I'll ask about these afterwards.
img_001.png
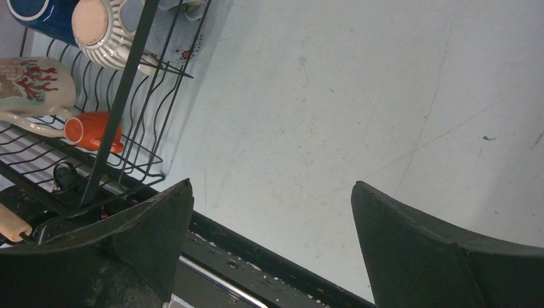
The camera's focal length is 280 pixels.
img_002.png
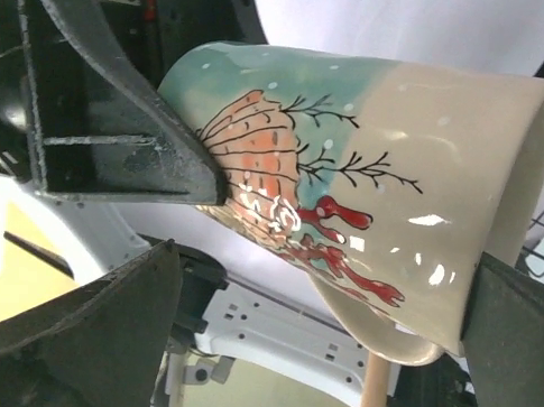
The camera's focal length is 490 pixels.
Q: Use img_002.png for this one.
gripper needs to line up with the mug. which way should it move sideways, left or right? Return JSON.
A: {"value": "right"}
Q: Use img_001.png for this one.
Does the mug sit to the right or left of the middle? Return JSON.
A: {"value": "left"}
